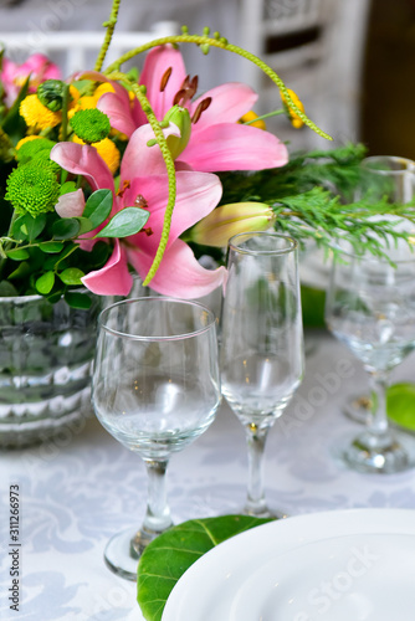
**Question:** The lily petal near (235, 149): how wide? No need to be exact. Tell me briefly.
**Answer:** The true width of the lily petal near (235, 149) is 32 mm.

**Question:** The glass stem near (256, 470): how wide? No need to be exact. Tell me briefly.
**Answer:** The true width of the glass stem near (256, 470) is 10 mm.

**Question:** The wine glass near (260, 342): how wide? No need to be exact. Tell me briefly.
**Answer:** The true width of the wine glass near (260, 342) is 55 mm.

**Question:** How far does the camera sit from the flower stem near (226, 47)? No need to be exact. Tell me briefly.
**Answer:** From where the picture was taken, the flower stem near (226, 47) is about 844 mm away.

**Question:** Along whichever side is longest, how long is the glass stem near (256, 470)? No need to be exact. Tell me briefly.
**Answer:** The length of the glass stem near (256, 470) is about 62 mm.

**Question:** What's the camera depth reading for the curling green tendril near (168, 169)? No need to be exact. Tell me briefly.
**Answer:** The range from the camera to the curling green tendril near (168, 169) is 787 mm.

